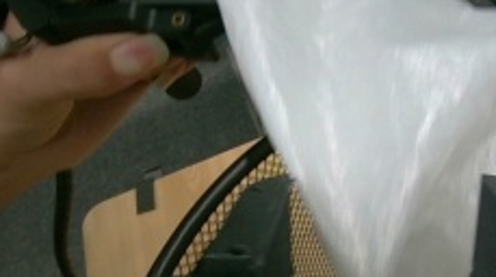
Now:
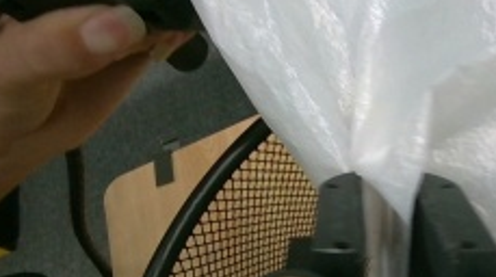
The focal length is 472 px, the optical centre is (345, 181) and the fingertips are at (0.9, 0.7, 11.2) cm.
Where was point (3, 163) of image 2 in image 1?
[2, 179]
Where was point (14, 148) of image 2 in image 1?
[16, 164]
